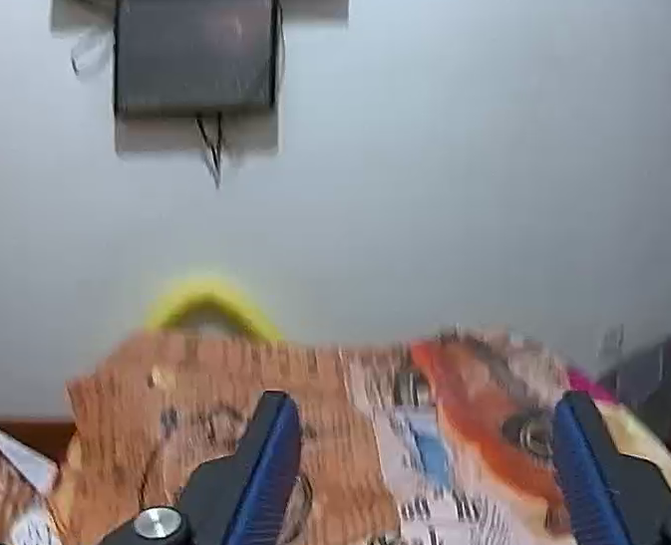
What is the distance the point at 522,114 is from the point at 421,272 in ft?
1.69

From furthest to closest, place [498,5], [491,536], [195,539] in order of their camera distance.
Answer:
[498,5] → [491,536] → [195,539]

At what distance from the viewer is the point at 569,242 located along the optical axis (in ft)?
5.55

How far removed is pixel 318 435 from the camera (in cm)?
76.8

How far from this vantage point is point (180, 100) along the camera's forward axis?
1.37 metres

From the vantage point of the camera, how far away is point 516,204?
1635 mm

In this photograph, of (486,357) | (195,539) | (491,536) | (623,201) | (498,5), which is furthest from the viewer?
(623,201)

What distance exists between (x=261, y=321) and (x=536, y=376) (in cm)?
85.6

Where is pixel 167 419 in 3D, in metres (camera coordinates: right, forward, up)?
(-0.213, 0.730, -0.182)

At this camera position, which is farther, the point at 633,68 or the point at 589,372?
the point at 589,372

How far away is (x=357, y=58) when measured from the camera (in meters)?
1.47

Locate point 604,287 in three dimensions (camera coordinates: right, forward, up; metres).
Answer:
(0.821, 1.752, -0.050)

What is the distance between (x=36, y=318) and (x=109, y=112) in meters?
0.58

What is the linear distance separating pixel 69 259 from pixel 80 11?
0.62 metres

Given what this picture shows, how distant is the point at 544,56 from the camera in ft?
5.01

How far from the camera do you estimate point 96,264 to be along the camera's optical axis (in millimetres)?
1507

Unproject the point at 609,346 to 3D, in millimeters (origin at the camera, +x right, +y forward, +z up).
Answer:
(871, 1816, -244)

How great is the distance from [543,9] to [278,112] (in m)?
0.77

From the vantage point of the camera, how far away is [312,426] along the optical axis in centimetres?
77.9

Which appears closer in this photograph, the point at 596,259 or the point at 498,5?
the point at 498,5

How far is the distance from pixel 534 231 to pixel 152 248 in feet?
3.42

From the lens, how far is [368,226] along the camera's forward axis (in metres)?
1.59

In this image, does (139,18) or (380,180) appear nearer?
(139,18)
